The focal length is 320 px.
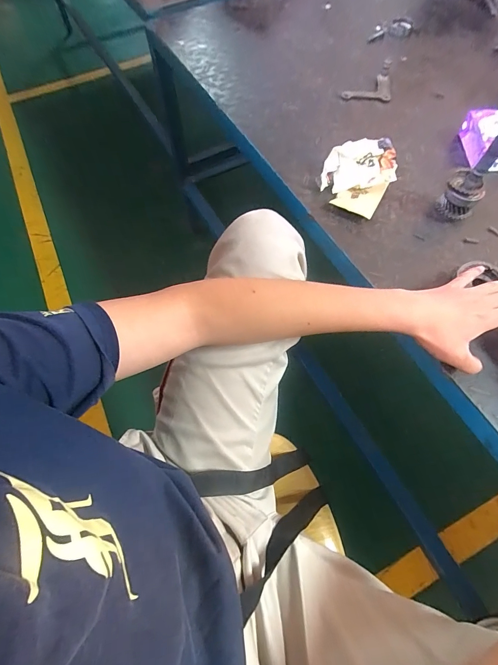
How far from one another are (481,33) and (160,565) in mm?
1157

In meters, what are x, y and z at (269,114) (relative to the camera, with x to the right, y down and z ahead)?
(0.040, -0.455, 0.691)

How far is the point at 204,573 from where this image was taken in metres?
0.325

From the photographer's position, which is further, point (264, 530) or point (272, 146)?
point (272, 146)

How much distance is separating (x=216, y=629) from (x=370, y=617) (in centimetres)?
18.3

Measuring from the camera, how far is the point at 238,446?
439mm

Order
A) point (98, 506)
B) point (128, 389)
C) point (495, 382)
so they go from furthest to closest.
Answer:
point (128, 389), point (495, 382), point (98, 506)

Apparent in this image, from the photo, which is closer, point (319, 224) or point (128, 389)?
point (319, 224)

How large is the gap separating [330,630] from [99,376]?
14.68 inches

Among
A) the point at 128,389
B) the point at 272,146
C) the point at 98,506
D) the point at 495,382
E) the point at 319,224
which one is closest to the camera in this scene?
the point at 98,506

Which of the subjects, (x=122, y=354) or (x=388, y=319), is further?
(x=388, y=319)

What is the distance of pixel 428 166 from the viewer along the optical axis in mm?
592

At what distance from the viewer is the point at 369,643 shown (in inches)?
13.35

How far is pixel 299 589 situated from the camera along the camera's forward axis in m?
0.378

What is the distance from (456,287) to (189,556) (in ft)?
1.442

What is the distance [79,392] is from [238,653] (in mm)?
301

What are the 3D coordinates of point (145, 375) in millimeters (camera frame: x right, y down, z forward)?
(-234, 98, 716)

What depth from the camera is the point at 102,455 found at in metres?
0.300

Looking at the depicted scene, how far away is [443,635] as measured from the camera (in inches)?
13.42

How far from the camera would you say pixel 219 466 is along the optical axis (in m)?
0.434

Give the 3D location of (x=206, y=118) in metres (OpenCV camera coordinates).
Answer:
(-0.156, -0.762, 1.170)

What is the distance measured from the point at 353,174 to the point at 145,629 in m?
0.641

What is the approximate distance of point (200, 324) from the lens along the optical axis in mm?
349
